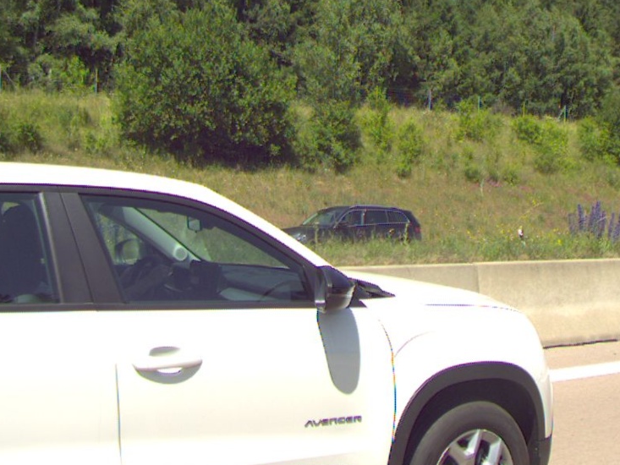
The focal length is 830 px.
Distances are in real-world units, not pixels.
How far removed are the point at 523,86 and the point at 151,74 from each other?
4192 centimetres

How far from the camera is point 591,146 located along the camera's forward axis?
58686 millimetres

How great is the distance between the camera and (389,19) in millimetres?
58683

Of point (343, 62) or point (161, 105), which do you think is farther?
point (343, 62)

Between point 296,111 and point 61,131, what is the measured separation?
1559 centimetres

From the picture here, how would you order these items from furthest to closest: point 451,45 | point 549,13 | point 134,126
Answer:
1. point 549,13
2. point 451,45
3. point 134,126

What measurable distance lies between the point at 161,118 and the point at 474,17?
4227cm

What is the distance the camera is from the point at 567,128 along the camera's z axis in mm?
61975

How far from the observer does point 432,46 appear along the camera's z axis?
207 ft

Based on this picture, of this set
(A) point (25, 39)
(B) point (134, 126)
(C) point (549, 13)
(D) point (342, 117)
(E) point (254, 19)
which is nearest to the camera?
(B) point (134, 126)

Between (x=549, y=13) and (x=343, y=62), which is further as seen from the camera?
(x=549, y=13)

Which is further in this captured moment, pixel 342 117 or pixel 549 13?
pixel 549 13

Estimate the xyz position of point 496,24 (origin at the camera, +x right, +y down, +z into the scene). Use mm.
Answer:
(15163, -16429, 68741)

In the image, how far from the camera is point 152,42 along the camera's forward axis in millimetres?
37243

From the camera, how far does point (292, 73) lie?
4599 cm

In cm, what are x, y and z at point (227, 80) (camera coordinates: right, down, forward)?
(-388, -679, 3817)

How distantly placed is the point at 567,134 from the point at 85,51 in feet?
112

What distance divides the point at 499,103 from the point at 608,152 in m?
14.1

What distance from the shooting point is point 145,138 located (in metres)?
38.6

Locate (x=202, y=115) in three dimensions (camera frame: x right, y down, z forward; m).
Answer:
(-4.86, -5.09, 37.00)

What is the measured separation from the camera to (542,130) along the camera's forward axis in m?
54.4

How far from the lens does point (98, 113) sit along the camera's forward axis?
39150 millimetres

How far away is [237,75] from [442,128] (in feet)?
50.0
